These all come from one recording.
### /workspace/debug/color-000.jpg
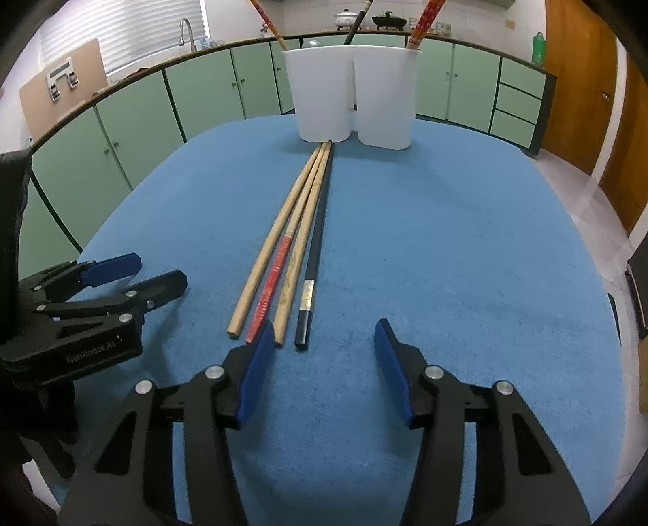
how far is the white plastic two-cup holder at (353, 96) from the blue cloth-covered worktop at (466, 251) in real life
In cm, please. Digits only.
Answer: 20.7
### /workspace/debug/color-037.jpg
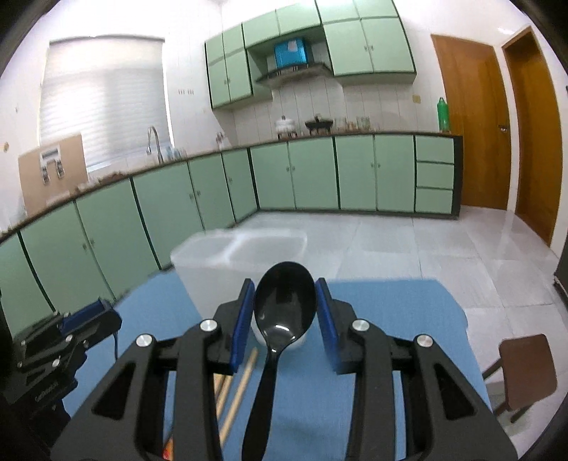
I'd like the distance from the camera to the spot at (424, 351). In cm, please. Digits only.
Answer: 6.2
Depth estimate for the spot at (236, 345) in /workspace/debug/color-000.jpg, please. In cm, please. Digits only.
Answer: 12.6
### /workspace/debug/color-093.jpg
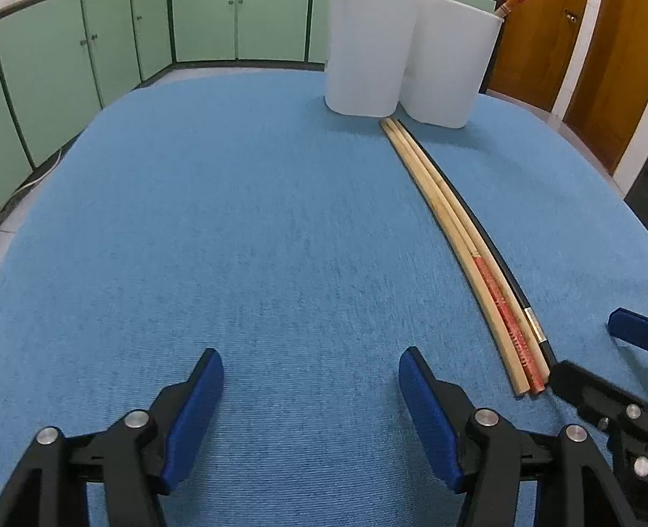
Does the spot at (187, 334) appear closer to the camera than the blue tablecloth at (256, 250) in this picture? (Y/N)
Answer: Y
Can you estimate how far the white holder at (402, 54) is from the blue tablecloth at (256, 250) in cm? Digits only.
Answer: 20.3
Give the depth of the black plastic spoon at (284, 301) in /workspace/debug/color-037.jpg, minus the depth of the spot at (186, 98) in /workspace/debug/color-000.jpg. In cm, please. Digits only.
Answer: -91.0
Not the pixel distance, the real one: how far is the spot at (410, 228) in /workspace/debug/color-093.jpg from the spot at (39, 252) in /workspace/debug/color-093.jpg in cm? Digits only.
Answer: 21.9
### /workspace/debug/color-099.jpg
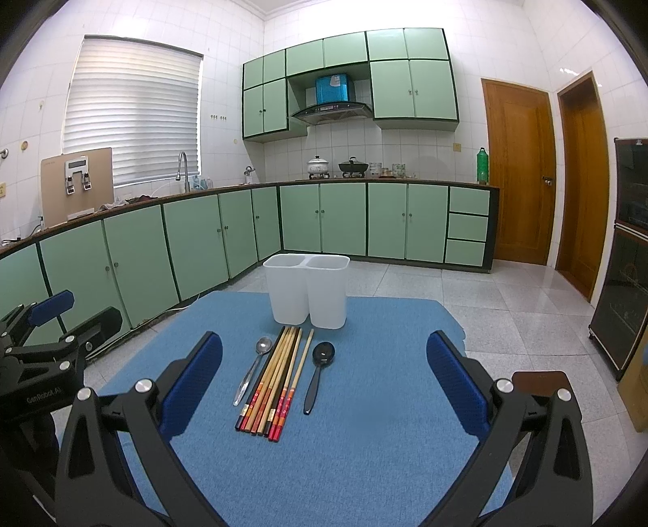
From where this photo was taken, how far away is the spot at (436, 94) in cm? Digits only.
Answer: 164.8
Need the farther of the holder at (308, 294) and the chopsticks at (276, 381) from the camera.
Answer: holder
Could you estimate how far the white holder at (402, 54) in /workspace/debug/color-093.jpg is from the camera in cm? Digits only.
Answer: 22.7
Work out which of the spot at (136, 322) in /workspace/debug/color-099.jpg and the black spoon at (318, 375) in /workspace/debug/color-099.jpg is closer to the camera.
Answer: black spoon at (318, 375) in /workspace/debug/color-099.jpg
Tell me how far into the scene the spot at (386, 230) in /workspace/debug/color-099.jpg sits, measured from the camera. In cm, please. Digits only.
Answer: 218.9
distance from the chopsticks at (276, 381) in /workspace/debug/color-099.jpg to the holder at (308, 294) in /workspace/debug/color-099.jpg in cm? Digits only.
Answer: 16.9
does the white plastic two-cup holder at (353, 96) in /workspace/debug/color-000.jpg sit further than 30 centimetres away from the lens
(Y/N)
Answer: N
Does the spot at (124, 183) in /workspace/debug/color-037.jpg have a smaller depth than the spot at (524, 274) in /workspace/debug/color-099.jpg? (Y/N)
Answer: Y
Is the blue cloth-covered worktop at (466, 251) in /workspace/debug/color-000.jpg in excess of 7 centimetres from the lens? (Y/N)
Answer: Y
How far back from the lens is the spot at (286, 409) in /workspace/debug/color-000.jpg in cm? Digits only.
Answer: 10.4
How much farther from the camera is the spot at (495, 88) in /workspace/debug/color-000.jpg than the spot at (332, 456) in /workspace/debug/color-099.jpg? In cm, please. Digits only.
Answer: 93.4
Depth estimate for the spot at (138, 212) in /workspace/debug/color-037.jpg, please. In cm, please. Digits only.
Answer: 122.3
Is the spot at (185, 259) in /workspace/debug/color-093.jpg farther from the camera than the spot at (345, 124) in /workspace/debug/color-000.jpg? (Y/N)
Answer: N
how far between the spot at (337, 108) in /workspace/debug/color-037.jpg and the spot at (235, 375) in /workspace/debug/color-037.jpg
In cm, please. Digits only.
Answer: 252.9
